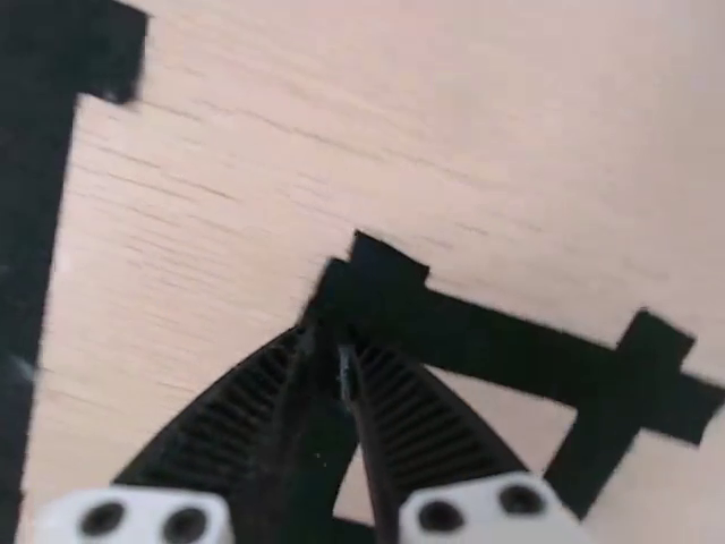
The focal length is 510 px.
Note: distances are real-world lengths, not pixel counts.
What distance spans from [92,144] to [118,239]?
0.79 inches

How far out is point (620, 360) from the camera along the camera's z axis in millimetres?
131

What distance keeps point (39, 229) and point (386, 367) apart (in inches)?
3.10

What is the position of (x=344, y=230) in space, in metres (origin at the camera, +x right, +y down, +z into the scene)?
(-0.003, -0.008, 0.115)

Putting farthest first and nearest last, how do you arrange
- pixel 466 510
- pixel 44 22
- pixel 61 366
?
1. pixel 61 366
2. pixel 44 22
3. pixel 466 510

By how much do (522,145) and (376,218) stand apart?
35 mm

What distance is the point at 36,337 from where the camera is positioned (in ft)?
0.38

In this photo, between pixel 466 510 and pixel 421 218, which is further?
pixel 421 218

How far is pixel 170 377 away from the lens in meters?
0.12

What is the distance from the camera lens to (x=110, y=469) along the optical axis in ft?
0.42

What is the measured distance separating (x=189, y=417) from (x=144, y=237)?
0.135 feet

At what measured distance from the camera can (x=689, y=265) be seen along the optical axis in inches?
4.87

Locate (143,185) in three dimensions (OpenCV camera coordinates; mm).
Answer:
(-45, -17, 108)

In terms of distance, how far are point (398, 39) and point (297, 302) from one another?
60 millimetres

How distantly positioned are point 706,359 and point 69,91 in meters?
0.16

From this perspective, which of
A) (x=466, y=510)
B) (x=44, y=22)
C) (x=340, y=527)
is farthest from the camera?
(x=340, y=527)

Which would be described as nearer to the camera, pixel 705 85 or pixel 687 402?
pixel 705 85

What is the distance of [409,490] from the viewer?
8.2cm

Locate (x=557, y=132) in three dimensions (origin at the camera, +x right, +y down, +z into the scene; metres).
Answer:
(0.043, -0.029, 0.111)

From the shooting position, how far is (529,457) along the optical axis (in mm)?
139

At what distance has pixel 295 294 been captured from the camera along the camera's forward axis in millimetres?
119

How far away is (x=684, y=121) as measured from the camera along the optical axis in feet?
0.37
